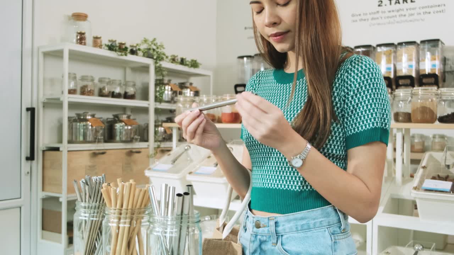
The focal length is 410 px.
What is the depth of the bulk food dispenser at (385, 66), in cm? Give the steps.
Edge pixels: (391, 43), (391, 89)
Actual size ≈ 34.4 cm
Size in the image = 89 − 43 = 46 px
Distance from the camera = focal length × actual size / size in the image = 410 × 34.4 / 46 = 306.6 cm
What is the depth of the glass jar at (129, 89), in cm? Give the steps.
Edge pixels: (129, 80), (129, 99)
Actual size ≈ 17.2 cm
Size in the image = 99 − 80 = 19 px
Distance from the camera = focal length × actual size / size in the image = 410 × 17.2 / 19 = 371.2 cm
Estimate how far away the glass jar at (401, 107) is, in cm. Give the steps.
Edge pixels: (401, 88), (401, 122)
Actual size ≈ 17.7 cm
Size in the image = 122 − 88 = 34 px
Distance from the camera = focal length × actual size / size in the image = 410 × 17.7 / 34 = 213.4 cm
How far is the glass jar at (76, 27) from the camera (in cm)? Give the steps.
Edge pixels: (78, 12), (78, 44)
Actual size ≈ 27.5 cm
Size in the image = 44 − 12 = 32 px
Distance from the camera = focal length × actual size / size in the image = 410 × 27.5 / 32 = 352.3 cm
